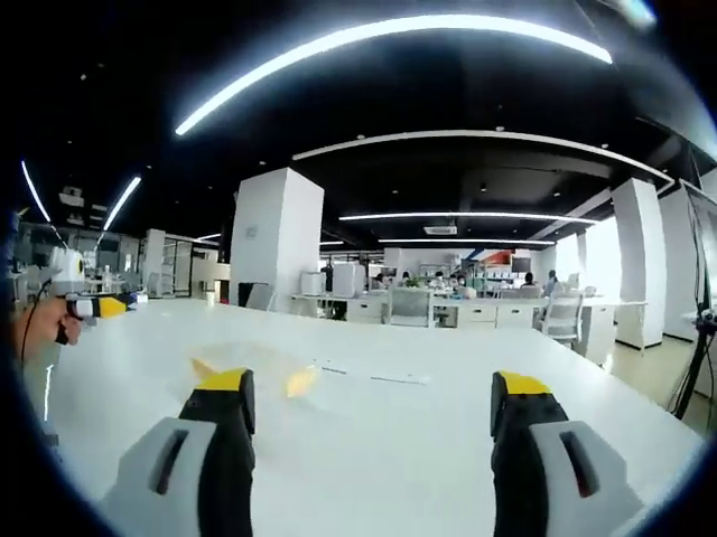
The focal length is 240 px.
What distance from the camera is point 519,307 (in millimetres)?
2064

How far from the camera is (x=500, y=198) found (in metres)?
4.17

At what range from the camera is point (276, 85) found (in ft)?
5.67

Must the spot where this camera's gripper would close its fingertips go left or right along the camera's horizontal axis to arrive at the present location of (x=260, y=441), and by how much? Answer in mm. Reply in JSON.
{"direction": "left", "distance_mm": 148}

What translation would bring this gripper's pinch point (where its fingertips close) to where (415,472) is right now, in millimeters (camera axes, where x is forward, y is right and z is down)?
(53, 34, 156)

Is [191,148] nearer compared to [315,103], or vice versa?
[315,103]

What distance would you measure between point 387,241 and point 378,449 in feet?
18.49

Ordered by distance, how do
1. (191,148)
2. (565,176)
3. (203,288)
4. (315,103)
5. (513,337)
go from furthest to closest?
(203,288) > (565,176) > (191,148) > (315,103) > (513,337)

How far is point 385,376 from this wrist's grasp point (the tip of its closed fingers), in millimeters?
379

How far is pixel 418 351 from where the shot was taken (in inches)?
25.81

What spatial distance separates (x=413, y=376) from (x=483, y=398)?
0.547 ft

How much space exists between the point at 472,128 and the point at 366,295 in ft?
8.30

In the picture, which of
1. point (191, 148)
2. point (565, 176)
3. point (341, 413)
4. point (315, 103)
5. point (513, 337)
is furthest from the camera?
point (565, 176)

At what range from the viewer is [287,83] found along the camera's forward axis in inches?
68.04

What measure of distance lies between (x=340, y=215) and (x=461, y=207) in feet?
9.39

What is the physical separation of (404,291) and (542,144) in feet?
9.20

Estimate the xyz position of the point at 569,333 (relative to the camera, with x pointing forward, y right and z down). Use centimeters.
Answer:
(181.5, 211.7, 65.6)

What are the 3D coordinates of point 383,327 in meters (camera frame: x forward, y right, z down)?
(1.021, 0.051, 0.239)

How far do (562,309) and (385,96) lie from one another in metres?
2.92

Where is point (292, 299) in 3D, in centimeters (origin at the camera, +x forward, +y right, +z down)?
(321.1, -112.1, 37.4)

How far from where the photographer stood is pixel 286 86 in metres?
1.78

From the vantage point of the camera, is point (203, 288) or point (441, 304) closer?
point (441, 304)

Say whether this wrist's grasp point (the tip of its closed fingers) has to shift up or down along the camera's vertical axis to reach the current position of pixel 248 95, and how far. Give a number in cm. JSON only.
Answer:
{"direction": "up", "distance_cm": 200.0}

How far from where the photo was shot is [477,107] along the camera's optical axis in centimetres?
198.7

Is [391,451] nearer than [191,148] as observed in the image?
Yes

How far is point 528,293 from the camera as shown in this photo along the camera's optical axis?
3.70 meters

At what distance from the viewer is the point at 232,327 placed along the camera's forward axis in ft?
2.62
